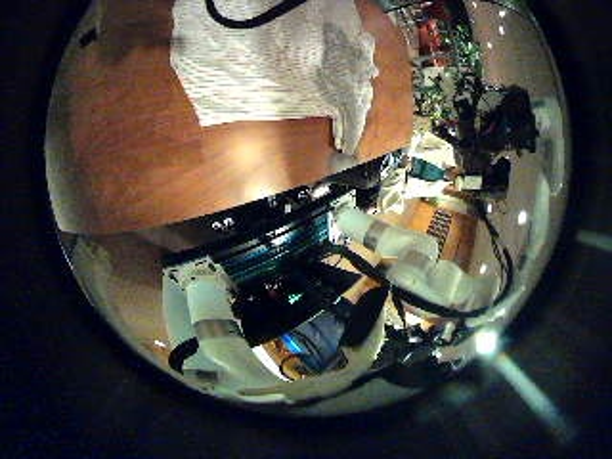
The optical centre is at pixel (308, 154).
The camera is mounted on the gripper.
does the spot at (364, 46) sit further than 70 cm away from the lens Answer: no
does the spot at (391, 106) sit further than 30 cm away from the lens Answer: yes
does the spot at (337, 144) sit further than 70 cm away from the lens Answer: no
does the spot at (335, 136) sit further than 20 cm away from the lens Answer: yes
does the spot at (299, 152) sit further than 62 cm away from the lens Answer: no
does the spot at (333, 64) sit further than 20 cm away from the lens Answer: yes
